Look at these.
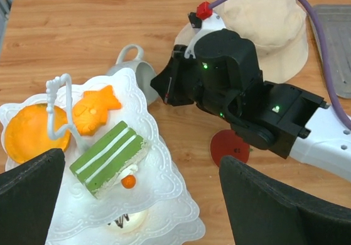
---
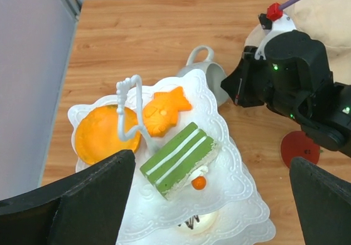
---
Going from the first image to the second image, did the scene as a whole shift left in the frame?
no
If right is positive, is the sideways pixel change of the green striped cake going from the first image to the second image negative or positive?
positive
